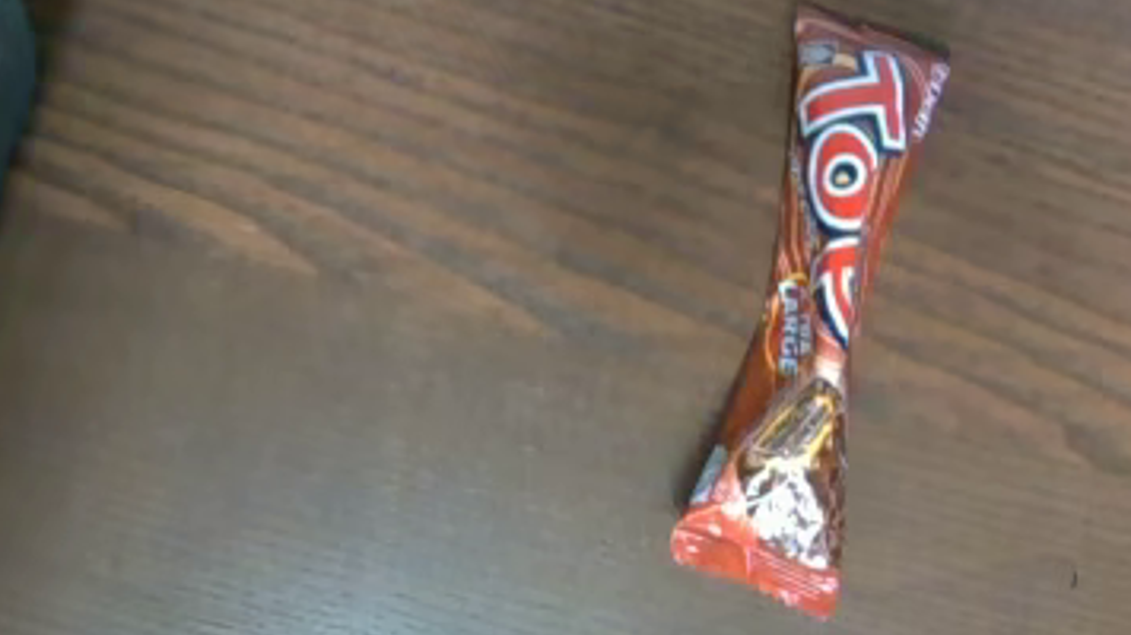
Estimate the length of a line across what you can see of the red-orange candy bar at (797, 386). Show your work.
Physical span: about 16.9 cm
Opposite edges: (750, 584), (881, 34)
Span in pixels = sqrt((881 - 750)^2 + (584 - 34)^2) = 565 px
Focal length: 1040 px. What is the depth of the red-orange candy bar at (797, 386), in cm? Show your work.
Depth = focal length * physical span / span in pixels = 1040 * 16.9 / 565 = 31.1 cm
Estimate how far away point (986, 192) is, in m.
0.33
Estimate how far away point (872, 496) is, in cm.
32.8
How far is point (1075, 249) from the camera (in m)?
0.33
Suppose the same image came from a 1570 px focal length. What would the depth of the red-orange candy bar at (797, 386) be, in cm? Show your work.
Depth = focal length * physical span / span in pixels = 1570 * 16.9 / 565 = 47.0 cm
